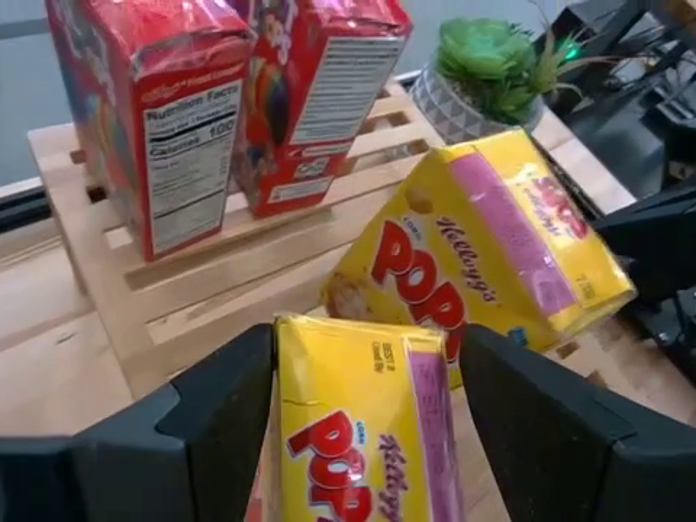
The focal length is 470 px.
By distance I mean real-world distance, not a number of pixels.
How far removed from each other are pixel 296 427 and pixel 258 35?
6.23 inches

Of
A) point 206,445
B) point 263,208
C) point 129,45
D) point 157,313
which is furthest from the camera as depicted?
point 263,208

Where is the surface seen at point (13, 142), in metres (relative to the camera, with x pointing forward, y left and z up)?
(1.221, 0.899, 0.318)

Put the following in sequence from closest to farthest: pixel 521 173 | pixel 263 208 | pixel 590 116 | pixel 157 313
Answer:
1. pixel 521 173
2. pixel 157 313
3. pixel 263 208
4. pixel 590 116

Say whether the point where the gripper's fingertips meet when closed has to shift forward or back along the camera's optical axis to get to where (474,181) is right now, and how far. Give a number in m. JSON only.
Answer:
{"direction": "forward", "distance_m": 0.033}

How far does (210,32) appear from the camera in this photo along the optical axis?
0.131 meters

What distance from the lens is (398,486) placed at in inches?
3.65

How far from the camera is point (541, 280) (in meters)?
0.134

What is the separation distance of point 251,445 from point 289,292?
163 millimetres

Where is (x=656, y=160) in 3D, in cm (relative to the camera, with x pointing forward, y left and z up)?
(225.0, -145.0, 47.4)

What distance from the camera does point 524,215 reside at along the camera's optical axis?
0.142 m

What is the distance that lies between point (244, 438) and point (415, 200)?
10.4cm

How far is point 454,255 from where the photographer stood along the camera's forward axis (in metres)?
0.152

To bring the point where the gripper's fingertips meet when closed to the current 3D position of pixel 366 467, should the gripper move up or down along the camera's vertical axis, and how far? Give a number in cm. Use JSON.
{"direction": "down", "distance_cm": 2.1}

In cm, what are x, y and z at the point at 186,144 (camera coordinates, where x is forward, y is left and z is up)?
(15.8, 5.5, 4.0)

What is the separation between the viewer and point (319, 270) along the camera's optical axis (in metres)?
0.257

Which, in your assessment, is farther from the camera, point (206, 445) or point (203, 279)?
point (203, 279)

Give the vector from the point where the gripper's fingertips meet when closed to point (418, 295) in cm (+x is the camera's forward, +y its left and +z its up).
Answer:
(6.6, -2.0, 0.7)

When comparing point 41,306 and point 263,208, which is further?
point 41,306

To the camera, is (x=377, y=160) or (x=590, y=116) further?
(x=590, y=116)

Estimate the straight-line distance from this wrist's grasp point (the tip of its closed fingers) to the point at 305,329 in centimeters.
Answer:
1.9

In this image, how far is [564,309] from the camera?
0.132m

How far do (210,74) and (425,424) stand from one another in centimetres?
11.2

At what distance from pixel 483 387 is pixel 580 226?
82 mm

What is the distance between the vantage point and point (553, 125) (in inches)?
27.89

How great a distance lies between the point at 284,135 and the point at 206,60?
0.066 m

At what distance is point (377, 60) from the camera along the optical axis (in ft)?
0.579
